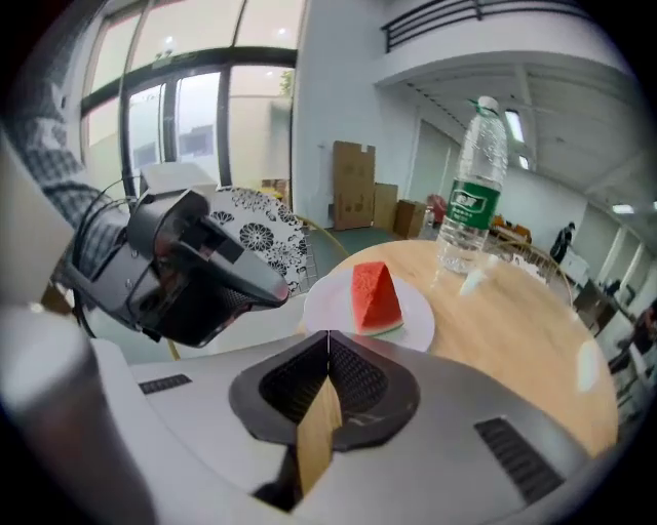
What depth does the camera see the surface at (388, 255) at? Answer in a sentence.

Looking through the camera, the surface at (388, 255) is about 11.5 in away.

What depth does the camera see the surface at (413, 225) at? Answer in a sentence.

Looking through the camera, the surface at (413, 225) is about 108.0 in away.

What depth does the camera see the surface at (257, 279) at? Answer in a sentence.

Looking through the camera, the surface at (257, 279) is about 4.7 in away.

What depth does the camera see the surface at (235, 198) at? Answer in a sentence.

Looking through the camera, the surface at (235, 198) is about 14.4 in away.

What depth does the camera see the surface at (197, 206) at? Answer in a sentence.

Looking through the camera, the surface at (197, 206) is about 4.0 in away.

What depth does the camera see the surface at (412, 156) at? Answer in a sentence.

Looking through the camera, the surface at (412, 156) is about 98.7 in away.

